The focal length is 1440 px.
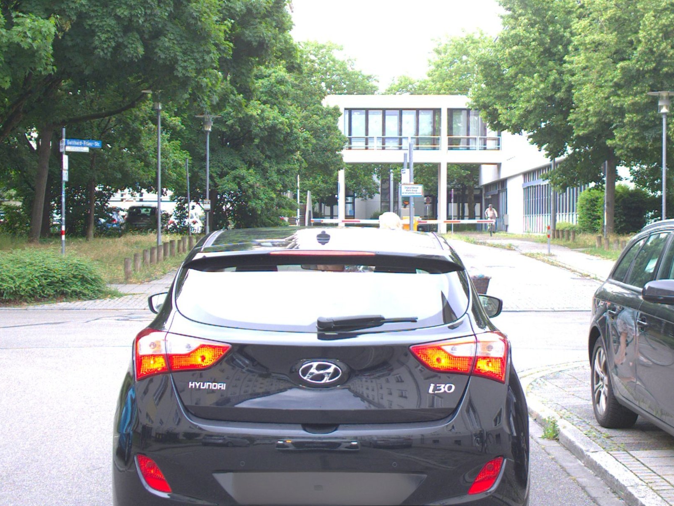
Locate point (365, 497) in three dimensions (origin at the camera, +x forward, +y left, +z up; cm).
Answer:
(562, -11, -95)

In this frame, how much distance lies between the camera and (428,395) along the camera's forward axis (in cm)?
563

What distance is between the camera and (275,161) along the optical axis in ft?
195

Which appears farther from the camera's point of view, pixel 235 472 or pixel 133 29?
pixel 133 29

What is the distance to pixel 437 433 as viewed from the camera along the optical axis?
18.6 ft

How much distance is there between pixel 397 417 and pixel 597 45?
42595 mm

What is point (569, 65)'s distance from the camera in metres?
49.1

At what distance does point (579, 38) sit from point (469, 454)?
45.1 m

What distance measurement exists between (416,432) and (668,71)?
39.5 m

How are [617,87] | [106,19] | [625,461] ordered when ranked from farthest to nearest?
[617,87], [106,19], [625,461]

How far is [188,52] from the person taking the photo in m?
31.0

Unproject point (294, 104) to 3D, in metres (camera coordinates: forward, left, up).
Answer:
(60.42, 1.79, 6.15)

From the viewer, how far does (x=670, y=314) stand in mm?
8418

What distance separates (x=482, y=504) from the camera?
5718 millimetres

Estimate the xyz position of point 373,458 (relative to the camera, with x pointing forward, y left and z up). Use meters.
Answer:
(5.66, -0.14, -0.80)

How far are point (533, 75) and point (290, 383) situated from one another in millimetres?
44560

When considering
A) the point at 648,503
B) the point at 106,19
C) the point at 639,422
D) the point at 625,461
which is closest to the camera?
the point at 648,503

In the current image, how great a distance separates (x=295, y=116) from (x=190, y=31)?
27.8m

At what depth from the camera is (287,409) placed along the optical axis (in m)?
5.67

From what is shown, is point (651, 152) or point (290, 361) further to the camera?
point (651, 152)

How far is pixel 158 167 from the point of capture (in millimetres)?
54011

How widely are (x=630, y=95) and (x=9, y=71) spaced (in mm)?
22346

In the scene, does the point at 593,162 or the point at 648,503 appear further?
the point at 593,162
